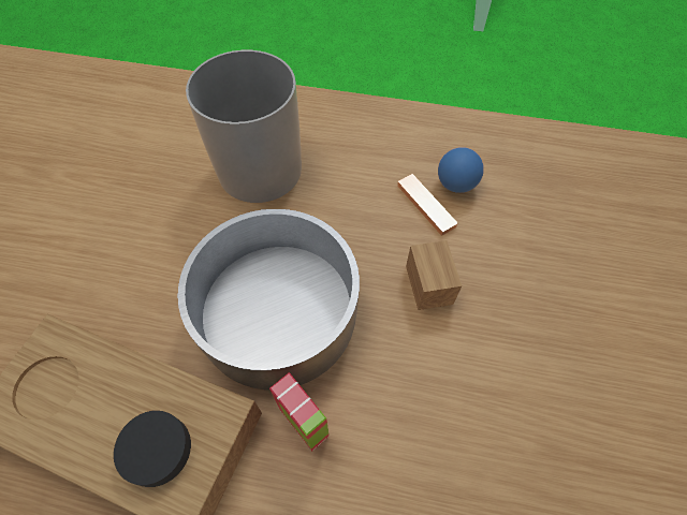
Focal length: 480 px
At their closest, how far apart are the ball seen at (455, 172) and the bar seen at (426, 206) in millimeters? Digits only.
13
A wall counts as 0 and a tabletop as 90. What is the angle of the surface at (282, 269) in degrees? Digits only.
90
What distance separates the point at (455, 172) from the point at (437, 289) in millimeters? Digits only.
115
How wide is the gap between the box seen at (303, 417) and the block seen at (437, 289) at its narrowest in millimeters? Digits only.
114
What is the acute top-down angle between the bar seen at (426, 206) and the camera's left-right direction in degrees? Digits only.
58
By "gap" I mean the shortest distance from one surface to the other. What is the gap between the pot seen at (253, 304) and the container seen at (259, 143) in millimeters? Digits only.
45
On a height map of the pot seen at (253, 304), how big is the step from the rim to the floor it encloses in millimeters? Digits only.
46
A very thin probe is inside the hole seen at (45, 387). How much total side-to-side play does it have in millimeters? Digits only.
42
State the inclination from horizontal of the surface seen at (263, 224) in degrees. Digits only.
90
